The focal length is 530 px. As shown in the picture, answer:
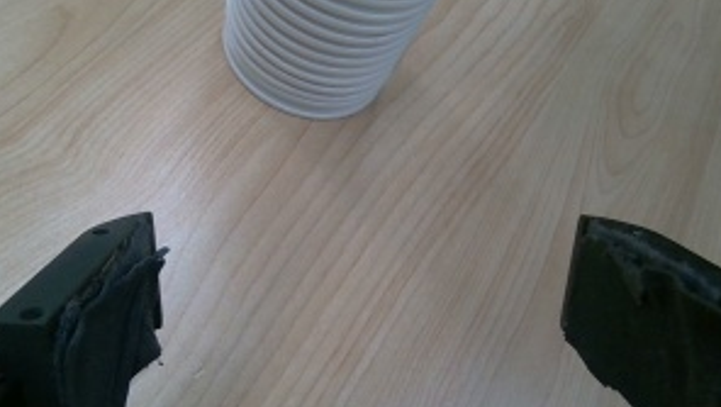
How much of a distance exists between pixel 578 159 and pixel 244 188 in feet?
0.54

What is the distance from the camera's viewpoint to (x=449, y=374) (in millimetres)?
187

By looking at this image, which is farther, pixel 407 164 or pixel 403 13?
pixel 407 164

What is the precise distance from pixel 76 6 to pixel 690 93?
324 millimetres

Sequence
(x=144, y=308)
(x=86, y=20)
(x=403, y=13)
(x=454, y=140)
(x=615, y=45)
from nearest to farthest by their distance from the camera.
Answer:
1. (x=144, y=308)
2. (x=403, y=13)
3. (x=86, y=20)
4. (x=454, y=140)
5. (x=615, y=45)

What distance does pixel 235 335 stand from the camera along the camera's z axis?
16.6 centimetres

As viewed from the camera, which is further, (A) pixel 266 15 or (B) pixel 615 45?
(B) pixel 615 45

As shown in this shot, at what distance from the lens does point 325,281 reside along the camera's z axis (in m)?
0.19

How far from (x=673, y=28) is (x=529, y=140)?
0.17 m

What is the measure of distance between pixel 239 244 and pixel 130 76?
0.258 ft

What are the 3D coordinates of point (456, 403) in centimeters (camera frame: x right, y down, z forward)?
(3.3, 7.0, 18.4)

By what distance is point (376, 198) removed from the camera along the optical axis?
21.1 centimetres

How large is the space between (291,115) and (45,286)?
16.0 cm

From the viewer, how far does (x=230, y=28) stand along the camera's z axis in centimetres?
20.8

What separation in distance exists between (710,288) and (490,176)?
17.7 cm

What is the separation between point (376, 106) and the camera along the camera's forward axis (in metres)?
0.23

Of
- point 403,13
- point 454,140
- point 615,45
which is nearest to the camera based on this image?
point 403,13

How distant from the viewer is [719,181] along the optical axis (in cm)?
29.7

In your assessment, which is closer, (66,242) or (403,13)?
(66,242)

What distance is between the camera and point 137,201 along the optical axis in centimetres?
17.5

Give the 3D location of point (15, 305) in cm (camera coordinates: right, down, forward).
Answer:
(-4.0, 1.2, 5.8)

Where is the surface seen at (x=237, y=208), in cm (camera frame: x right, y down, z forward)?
(-4.4, 0.2, 18.7)

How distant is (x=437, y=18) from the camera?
0.28m
